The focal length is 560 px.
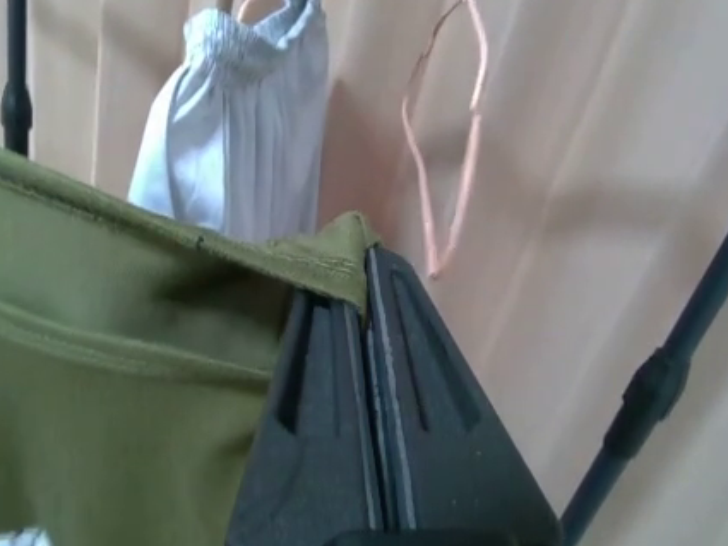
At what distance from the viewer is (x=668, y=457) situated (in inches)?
28.63

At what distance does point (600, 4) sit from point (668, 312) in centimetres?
33.8

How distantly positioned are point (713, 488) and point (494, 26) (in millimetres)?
622

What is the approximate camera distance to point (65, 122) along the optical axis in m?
0.763

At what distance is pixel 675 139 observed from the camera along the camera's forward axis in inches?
22.91

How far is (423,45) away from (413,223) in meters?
0.210

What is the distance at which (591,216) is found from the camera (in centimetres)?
63.4

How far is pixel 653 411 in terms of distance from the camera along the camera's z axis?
1.387 feet

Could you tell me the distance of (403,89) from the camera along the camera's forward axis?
0.642 metres

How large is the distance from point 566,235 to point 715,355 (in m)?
0.218

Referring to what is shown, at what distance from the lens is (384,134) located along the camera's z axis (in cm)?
66.2

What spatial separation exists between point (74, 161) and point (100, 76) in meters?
0.149

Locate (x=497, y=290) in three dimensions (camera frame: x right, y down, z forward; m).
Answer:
(0.163, 0.021, 0.700)

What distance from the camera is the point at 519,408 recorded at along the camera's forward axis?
75.9cm

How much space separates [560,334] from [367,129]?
0.343 m

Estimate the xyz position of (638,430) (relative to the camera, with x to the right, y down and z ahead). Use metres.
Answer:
(0.206, 0.119, 0.434)

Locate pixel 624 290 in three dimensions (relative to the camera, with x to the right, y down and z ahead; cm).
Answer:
(29.4, 2.0, 65.6)

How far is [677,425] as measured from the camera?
0.708 m
